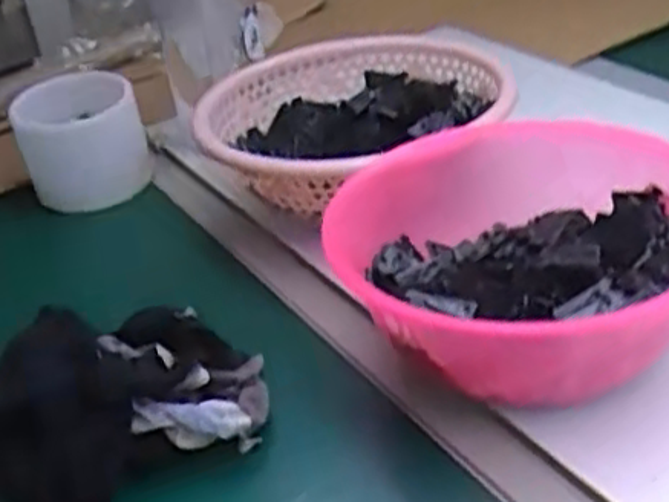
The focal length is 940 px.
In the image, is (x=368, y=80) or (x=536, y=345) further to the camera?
(x=368, y=80)

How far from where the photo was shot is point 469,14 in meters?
1.078

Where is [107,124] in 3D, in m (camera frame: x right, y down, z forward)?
(-0.156, -0.087, 0.658)

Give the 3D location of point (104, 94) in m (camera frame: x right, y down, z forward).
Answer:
(-0.154, -0.105, 0.642)

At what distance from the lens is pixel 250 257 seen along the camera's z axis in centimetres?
60.3

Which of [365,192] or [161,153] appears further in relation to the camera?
[161,153]

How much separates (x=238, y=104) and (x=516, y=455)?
31.1cm

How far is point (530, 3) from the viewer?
3.710 ft

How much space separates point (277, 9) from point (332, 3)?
8.0 centimetres

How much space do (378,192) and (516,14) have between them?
695 millimetres

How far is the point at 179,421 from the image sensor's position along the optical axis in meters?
0.435

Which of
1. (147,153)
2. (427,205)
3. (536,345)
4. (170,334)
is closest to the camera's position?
(536,345)

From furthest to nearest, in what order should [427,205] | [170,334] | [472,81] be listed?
[472,81]
[427,205]
[170,334]

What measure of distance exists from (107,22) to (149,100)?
0.272 feet

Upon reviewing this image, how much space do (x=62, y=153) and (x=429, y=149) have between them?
0.302 metres

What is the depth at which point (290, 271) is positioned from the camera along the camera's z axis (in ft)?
1.929

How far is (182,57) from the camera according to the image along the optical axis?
2.429 feet

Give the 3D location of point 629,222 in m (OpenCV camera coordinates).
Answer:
(0.151, -0.015, 0.477)

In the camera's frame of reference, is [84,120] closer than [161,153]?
Yes

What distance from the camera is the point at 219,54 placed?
0.752 metres

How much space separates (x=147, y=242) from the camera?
0.664m

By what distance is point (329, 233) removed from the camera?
1.489ft

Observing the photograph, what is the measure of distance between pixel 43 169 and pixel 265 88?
18.5cm
